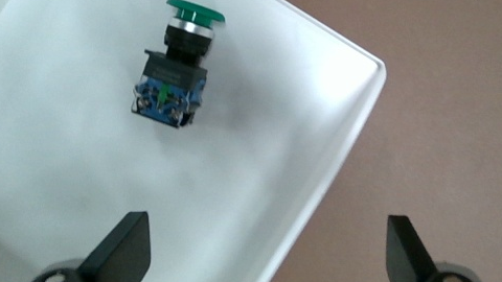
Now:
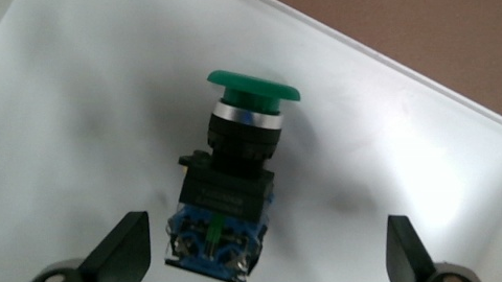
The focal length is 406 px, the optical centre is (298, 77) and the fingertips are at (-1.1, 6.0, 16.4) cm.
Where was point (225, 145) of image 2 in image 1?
[173, 42]
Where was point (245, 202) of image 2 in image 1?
[182, 77]
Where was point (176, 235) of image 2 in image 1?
[139, 96]
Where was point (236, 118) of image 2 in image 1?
[182, 27]
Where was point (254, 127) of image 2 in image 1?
[193, 34]
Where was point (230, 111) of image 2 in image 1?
[179, 22]
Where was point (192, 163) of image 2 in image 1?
[153, 52]
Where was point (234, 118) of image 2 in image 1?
[181, 27]
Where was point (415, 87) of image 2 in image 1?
[304, 22]
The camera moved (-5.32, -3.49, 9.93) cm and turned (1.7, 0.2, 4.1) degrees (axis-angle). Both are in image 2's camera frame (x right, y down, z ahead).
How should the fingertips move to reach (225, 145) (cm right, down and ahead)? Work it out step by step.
Same point in image 1: (173, 42)
Lens distortion: small
Corrected for the turn = (173, 42) rotated by (-1.7, -0.2, -4.1) degrees = (170, 63)
Shift in y = 63 - 145 = -82 px
Pixels from centre = 63 - 77 = -14 px
Depth = (focal length · move down - pixels from centre · move ahead) / shift = (406 · (-3.49) - (-14) · 9.93) / (-82) = (-1416.94 - (-139.02)) / (-82) = -1277.92 / (-82) = 15.6 cm
Right of the camera = (x - centre x) · depth / focal length = (225 - 298) · 15.6 / 406 = -2.8 cm
Down from the camera = (y - centre y) · depth / focal length = (145 - 77) · 15.6 / 406 = 2.6 cm
From the fingertips = (right, down, depth) - fingertips = (-2.8, 2.6, 15.6) - (-1.1, 6.0, 16.4) = (-1.7, -3.4, -0.8) cm
Would the fingertips close on that exact spot? no
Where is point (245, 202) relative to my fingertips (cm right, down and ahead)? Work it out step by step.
Same point in image 1: (182, 77)
Lens distortion: small
Corrected for the turn = (182, 77) rotated by (-1.7, -0.2, -4.1) degrees = (181, 97)
Shift in y = 97 - 202 = -105 px
Pixels from centre = 97 - 77 = 20 px
Depth = (focal length · move down - pixels from centre · move ahead) / shift = (406 · (-3.49) - 20 · 9.93) / (-105) = (-1416.94 - 198.6) / (-105) = -1615.54 / (-105) = 15.4 cm
Right of the camera = (x - centre x) · depth / focal length = (245 - 298) · 15.4 / 406 = -2.0 cm
Down from the camera = (y - centre y) · depth / focal length = (202 - 77) · 15.4 / 406 = 4.7 cm
From the fingertips = (right, down, depth) - fingertips = (-2.0, 4.7, 15.4) - (-1.1, 6.0, 16.4) = (-0.9, -1.3, -1.0) cm
Would the fingertips close on that exact spot? maybe
